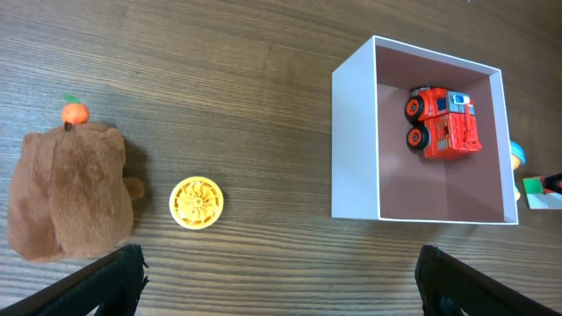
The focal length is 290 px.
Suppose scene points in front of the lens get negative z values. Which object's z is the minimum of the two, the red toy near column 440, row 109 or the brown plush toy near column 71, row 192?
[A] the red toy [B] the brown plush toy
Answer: [A] the red toy
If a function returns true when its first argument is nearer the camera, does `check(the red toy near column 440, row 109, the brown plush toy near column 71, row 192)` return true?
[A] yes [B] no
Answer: [B] no
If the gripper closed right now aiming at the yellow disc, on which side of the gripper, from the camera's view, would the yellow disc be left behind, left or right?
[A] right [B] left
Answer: [B] left
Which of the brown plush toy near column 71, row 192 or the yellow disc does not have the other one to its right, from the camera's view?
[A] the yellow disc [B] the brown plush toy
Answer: [A] the yellow disc
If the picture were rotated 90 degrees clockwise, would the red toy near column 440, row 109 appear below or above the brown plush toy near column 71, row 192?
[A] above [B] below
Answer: [B] below
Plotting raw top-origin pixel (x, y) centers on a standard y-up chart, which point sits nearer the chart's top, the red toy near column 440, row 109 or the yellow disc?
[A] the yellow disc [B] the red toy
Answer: [A] the yellow disc
